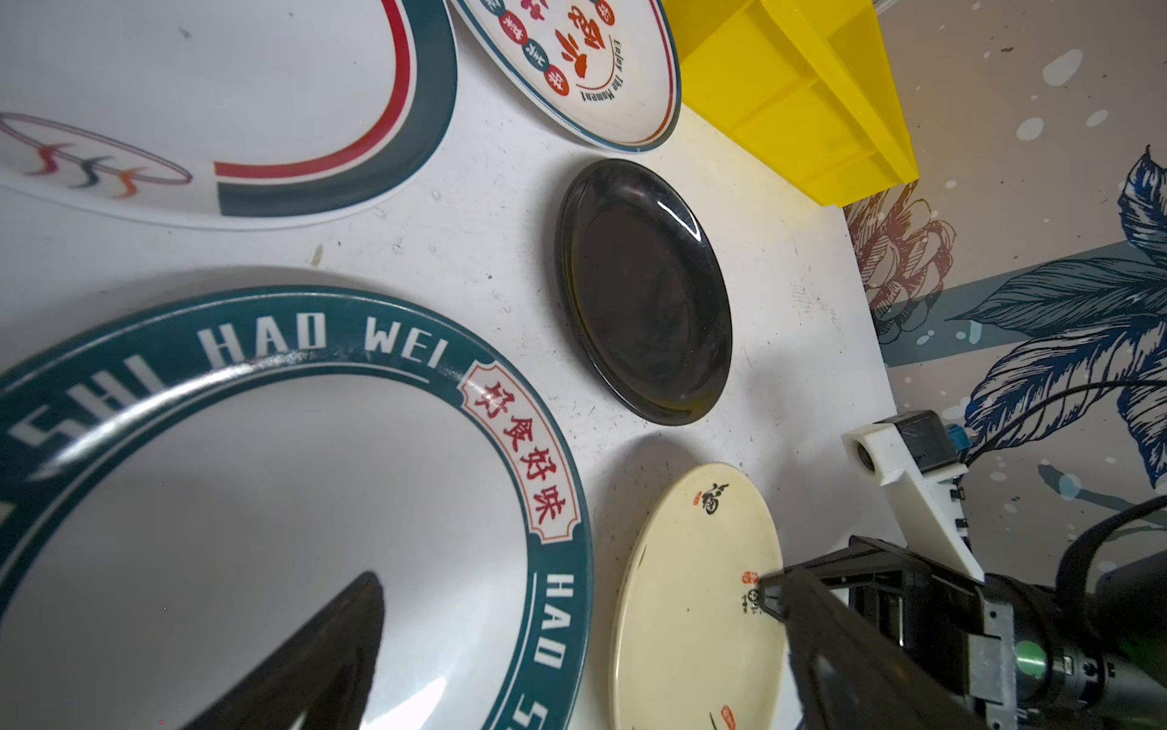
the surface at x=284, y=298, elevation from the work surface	18 mm
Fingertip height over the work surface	79 mm
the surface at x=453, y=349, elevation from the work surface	16 mm
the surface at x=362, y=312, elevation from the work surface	17 mm
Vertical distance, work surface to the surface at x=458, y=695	0 mm
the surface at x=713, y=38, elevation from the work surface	51 mm
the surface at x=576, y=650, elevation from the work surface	19 mm
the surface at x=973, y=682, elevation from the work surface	102 mm
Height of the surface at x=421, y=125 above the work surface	16 mm
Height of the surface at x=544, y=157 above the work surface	0 mm
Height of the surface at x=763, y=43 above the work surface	71 mm
